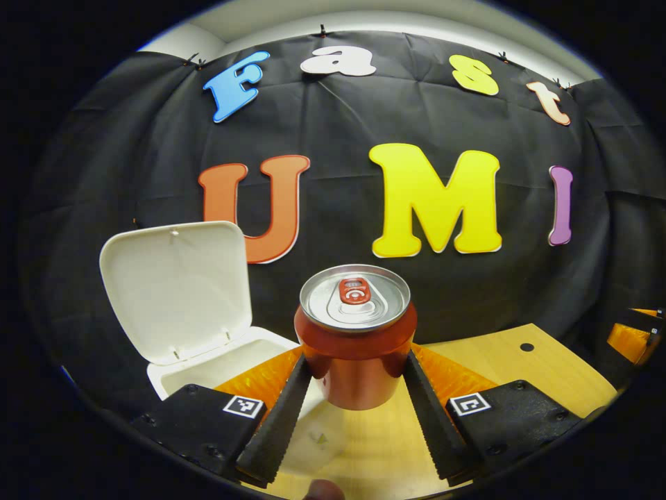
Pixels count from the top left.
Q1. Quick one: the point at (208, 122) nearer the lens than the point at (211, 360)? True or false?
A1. False

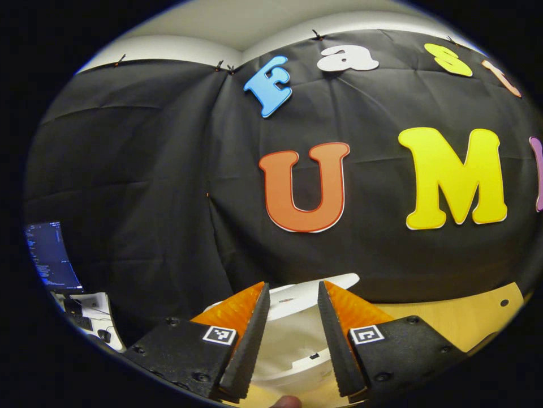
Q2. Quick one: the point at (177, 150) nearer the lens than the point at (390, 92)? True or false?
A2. False

